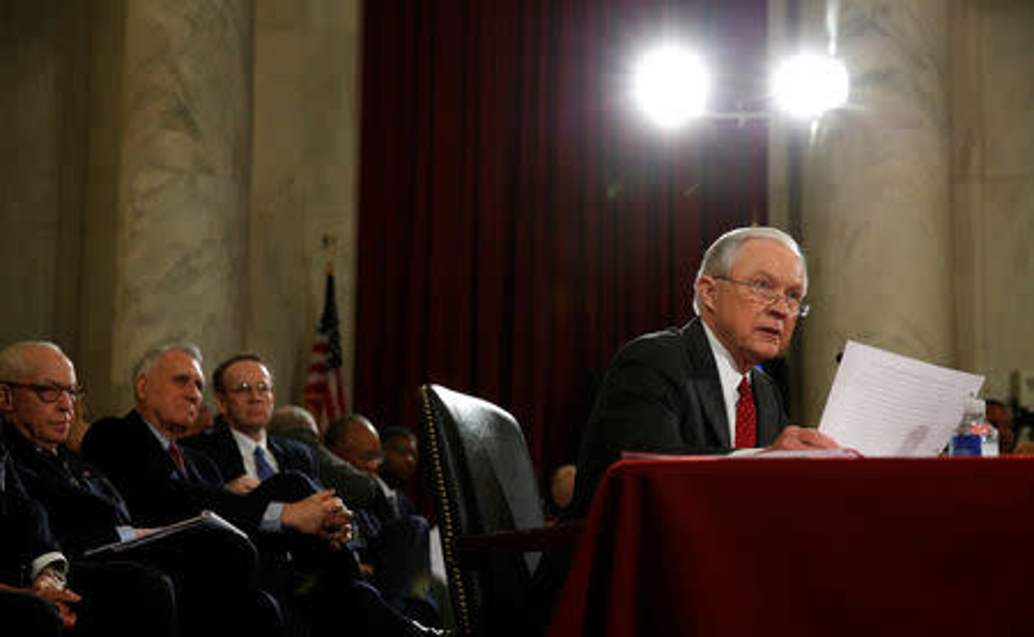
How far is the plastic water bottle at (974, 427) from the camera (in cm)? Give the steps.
Edges: (974, 398), (974, 456)
Real size ≈ 12.9 cm
Apparent size = 456 - 398 = 58 px
Focal length ≈ 1370 px
Distance = focal length * real size / apparent size = 1370 * 12.9 / 58 = 304.7 cm
